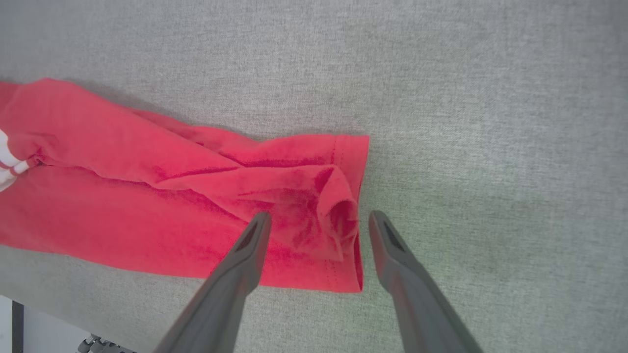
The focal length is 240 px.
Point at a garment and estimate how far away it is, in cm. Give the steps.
Pixel: (146, 205)
Opposite edges: (165, 274), (192, 126)
Size in pixels = sqrt((192 - 165)**2 + (274 - 126)**2) = 150 px
Physical size ~ 10.7 cm
Depth = focal length * physical size / size in pixels = 240 * 10.7 / 150 = 17.1 cm
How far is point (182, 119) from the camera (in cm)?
17.7
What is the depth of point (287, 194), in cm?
13.3
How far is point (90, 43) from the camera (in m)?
0.21
